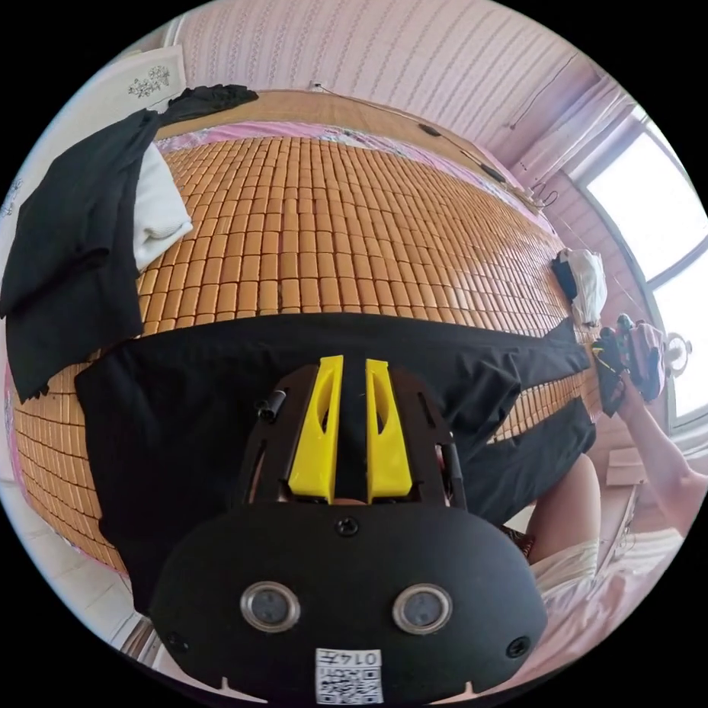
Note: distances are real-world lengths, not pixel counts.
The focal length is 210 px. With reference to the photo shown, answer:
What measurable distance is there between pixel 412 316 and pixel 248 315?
0.217m

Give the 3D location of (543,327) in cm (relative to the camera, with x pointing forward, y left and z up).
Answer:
(42.0, -48.6, 7.1)

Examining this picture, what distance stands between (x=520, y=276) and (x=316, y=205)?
1.766 ft

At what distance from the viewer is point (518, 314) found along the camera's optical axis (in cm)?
39.8

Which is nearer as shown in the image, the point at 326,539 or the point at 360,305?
the point at 326,539

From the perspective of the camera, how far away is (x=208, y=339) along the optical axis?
0.646 feet

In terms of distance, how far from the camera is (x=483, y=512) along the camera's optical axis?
225 millimetres

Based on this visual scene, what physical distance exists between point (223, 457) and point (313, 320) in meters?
0.172

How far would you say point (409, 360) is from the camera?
263 mm

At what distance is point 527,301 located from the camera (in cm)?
43.2

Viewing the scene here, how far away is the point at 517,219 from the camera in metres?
0.638

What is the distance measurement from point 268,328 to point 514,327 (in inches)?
18.02

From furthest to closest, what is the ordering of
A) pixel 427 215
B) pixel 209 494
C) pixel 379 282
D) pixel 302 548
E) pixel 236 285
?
1. pixel 427 215
2. pixel 379 282
3. pixel 236 285
4. pixel 209 494
5. pixel 302 548

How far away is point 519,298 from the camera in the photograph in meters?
0.423

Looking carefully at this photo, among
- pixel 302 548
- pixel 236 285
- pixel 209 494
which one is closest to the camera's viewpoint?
pixel 302 548

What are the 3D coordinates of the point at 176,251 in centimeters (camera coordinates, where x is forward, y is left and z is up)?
(22.7, 25.8, 14.9)

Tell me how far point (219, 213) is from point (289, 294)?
20.8 cm

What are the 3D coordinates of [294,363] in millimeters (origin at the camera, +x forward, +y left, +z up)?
(214, 61, -9)

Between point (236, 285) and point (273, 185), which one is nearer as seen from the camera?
point (236, 285)

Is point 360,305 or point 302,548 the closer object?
point 302,548

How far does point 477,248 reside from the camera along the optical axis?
1.397ft

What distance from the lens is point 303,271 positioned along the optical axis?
0.269 m

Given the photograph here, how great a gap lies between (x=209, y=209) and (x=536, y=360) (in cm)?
68.8
